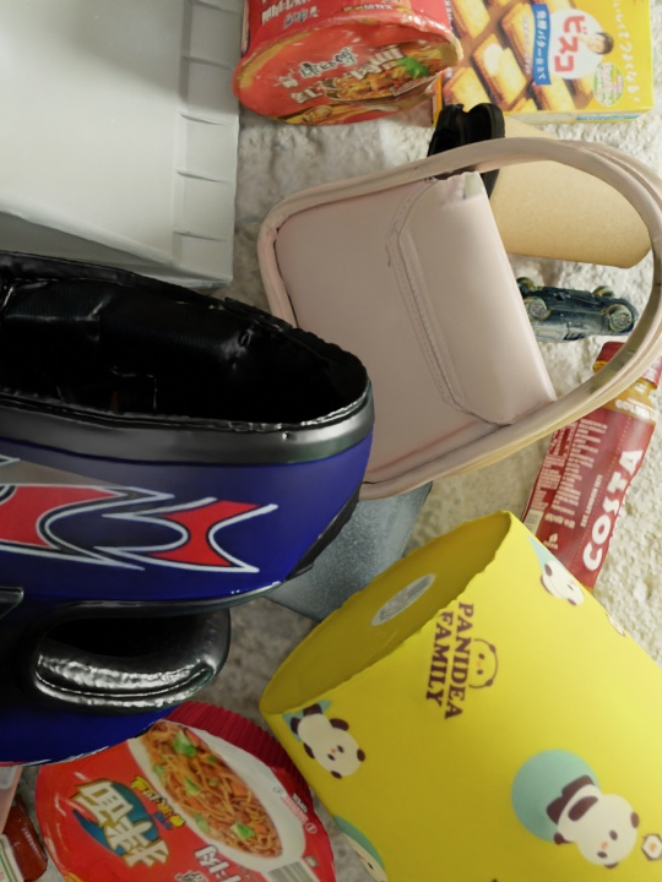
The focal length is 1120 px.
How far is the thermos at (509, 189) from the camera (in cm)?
71.0
